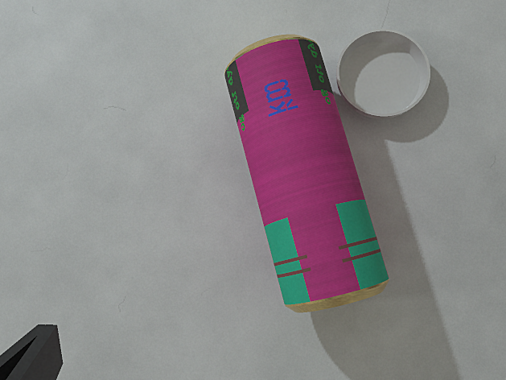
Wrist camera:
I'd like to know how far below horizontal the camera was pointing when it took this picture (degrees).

81

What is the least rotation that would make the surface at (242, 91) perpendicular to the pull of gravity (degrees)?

48

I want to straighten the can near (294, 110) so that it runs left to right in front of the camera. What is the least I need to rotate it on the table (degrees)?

76

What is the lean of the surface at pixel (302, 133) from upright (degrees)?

85

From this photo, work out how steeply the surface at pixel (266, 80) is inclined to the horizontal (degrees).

16

